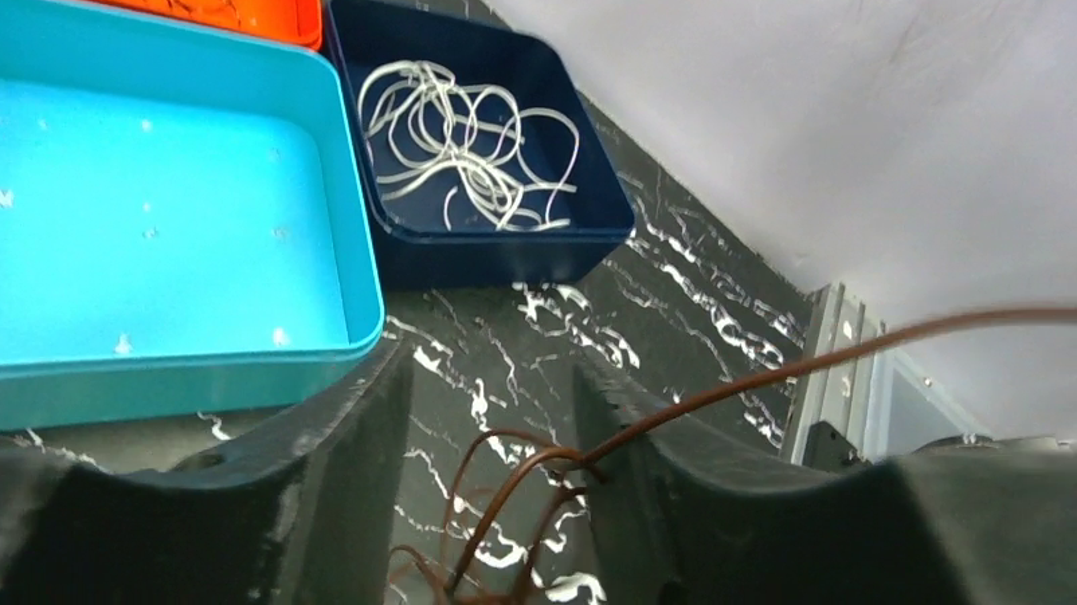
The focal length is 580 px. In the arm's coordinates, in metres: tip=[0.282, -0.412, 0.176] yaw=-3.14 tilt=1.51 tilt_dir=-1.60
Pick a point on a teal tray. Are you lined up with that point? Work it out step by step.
Teal tray: pixel (140, 162)
Spot straight below the gripper: (325, 506)
Offset right in the image ≈ -0.128 m
Offset up in the image ≈ 0.157 m
Image right, in the arm's axes = (cos(yaw), sin(yaw)) = (cos(-3.14), sin(-3.14)) = (-1.000, -0.002)
Image up, in the arm's axes = (-sin(yaw), cos(yaw)) = (0.002, -1.000)
Move = offset right × image right + offset up × image up = -0.128 × (-1.000, -0.002) + 0.157 × (0.002, -1.000) = (0.128, -0.157) m
New position = tip + move = (0.282, -0.412) + (0.128, -0.157) = (0.410, -0.569) m
Length of the move = √(0.128² + (-0.157)²) = 0.203 m
Lined up (within 0.02 m)? 0.203 ≥ 0.02, so no
